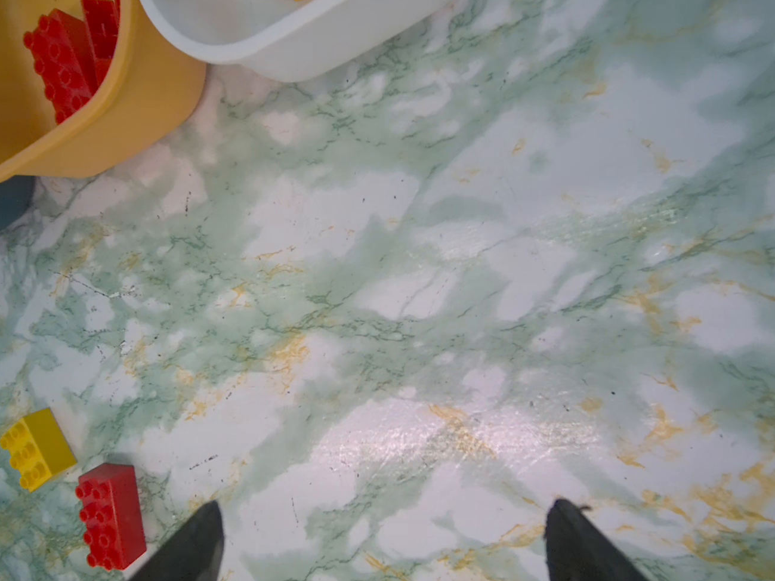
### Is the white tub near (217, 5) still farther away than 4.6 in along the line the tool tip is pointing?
yes

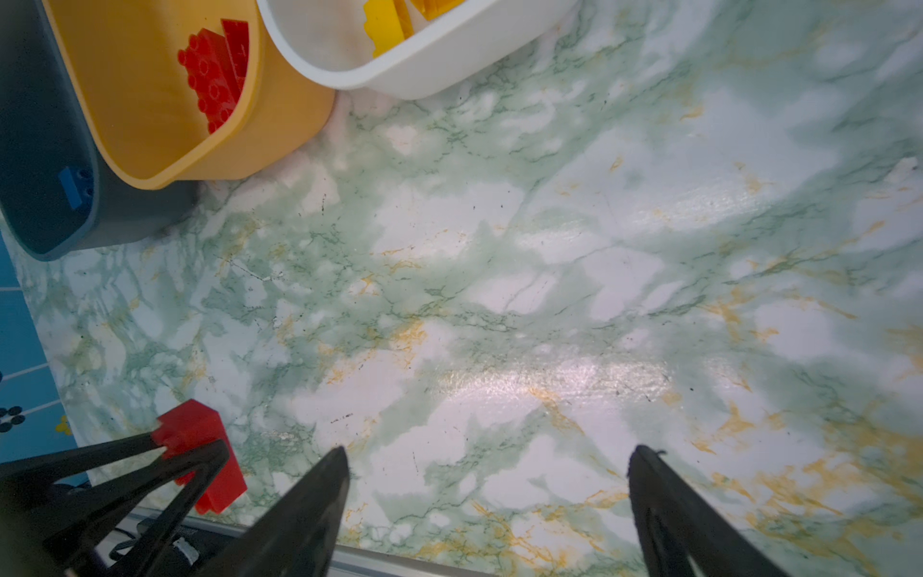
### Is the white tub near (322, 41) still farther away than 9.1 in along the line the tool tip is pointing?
no

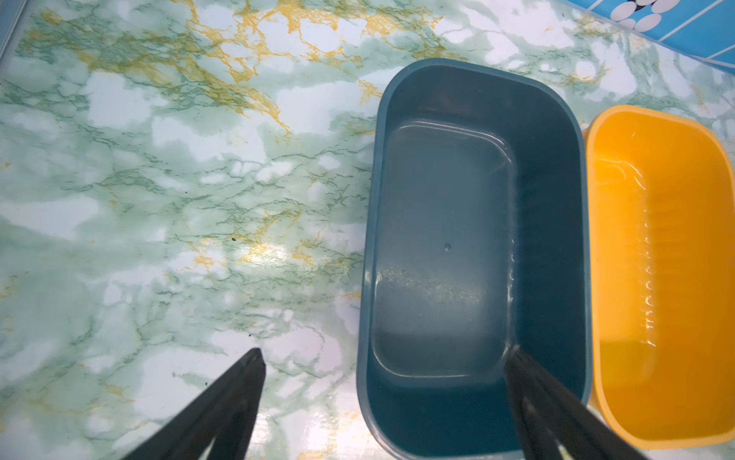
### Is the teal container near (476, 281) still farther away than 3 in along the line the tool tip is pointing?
yes

